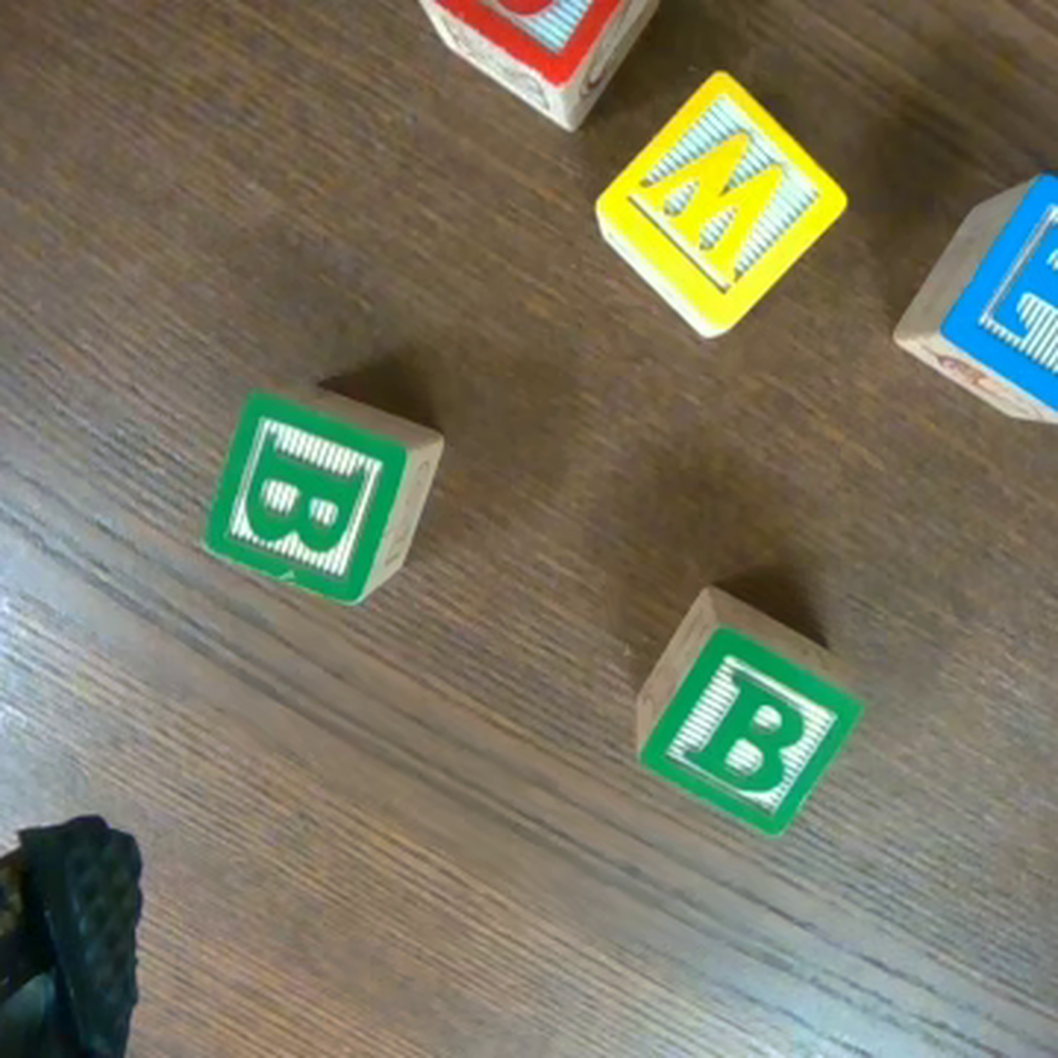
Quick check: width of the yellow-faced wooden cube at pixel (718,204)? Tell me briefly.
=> The yellow-faced wooden cube at pixel (718,204) measures 3.1 cm across.
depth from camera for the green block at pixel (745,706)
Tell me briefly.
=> The camera is separated from the green block at pixel (745,706) by 16.7 cm.
